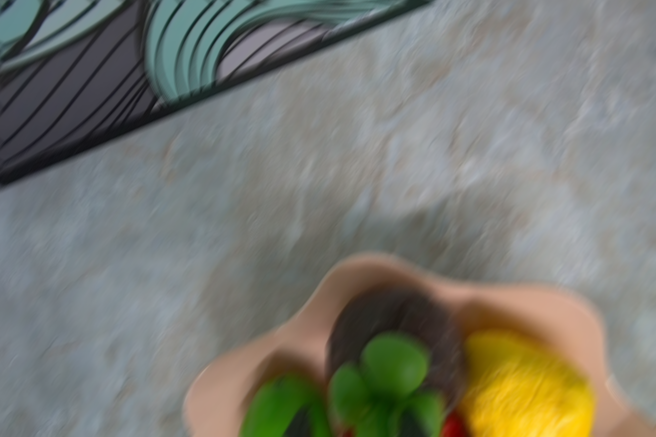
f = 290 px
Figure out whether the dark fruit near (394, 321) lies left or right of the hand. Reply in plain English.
Right, as far as I can tell.
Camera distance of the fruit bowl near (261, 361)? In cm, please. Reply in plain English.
It's roughly 15.3 cm from the lens.
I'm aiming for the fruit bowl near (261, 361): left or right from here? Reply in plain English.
My answer: left.
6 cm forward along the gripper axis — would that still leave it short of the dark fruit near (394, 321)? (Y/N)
N
